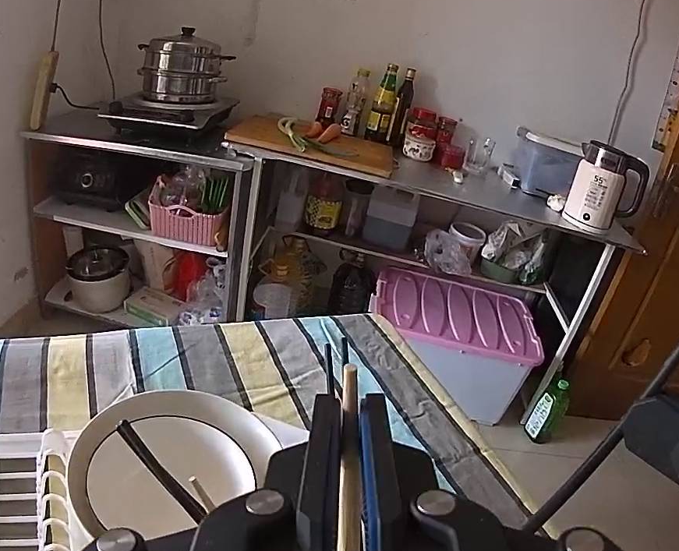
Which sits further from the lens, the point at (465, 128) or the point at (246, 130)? The point at (465, 128).
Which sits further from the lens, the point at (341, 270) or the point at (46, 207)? The point at (341, 270).
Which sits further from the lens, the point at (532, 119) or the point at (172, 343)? The point at (532, 119).
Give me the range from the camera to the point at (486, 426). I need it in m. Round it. Approx. 1.5 m.
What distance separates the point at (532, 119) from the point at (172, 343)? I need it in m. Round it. Approx. 1.4 m.
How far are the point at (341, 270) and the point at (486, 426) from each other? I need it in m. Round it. Approx. 0.7 m.
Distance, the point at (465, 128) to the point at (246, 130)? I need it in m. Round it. Approx. 0.7 m.
